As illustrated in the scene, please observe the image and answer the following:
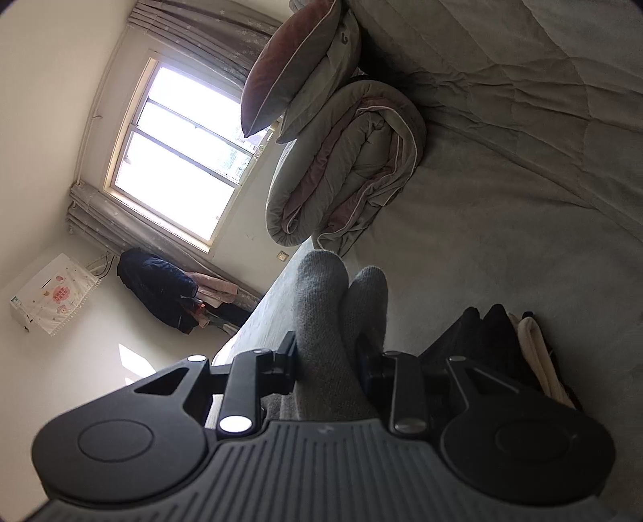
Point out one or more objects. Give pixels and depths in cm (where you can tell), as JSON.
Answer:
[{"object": "covered air conditioner", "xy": [52, 292]}, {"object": "rolled duvet", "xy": [349, 160], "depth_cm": 69.0}, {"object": "window", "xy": [181, 152]}]

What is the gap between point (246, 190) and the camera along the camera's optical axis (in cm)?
235.4

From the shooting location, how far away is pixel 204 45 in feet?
5.161

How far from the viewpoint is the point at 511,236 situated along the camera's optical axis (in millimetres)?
272

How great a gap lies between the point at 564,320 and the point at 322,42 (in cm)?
70.4

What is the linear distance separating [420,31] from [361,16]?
222 millimetres

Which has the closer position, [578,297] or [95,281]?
[578,297]

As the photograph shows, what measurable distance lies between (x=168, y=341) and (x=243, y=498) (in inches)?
110.77

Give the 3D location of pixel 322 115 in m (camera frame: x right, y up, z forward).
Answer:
(-0.001, 0.351, 0.637)

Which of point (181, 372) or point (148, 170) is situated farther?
point (148, 170)

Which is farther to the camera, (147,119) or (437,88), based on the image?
(147,119)

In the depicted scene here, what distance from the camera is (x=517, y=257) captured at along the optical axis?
0.253 metres

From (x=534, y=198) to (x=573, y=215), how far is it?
0.209 feet

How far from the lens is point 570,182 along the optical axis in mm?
195

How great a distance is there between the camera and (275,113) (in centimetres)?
65.1

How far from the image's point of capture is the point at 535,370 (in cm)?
15.0

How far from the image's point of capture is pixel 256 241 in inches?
100.57

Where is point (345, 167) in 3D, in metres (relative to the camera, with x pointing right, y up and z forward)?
(0.053, 0.240, 0.700)
